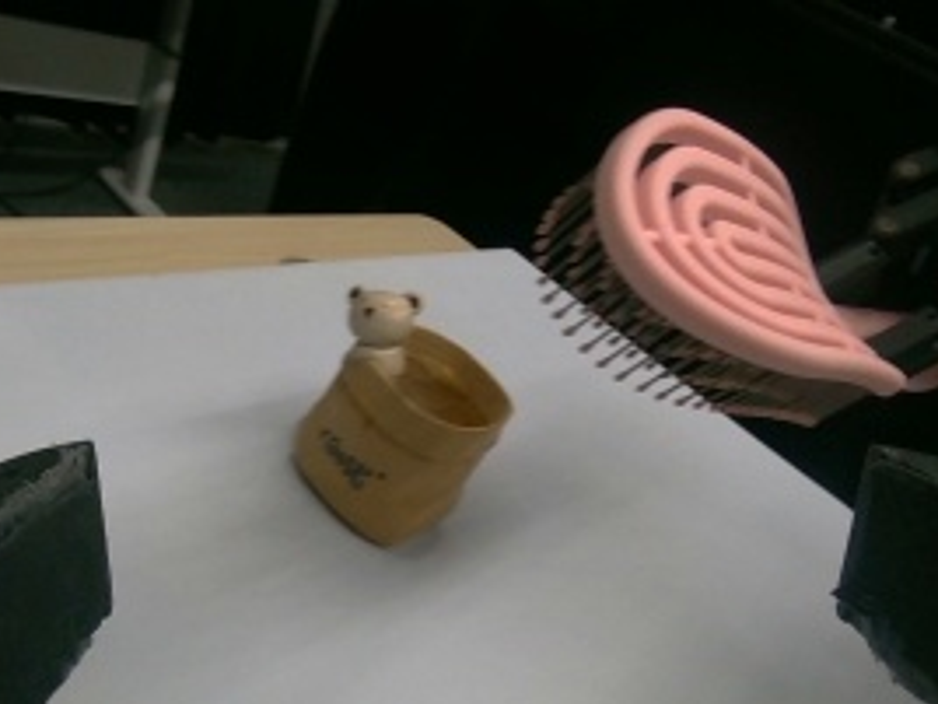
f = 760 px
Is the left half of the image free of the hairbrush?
yes
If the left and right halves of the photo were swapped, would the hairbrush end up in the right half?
no
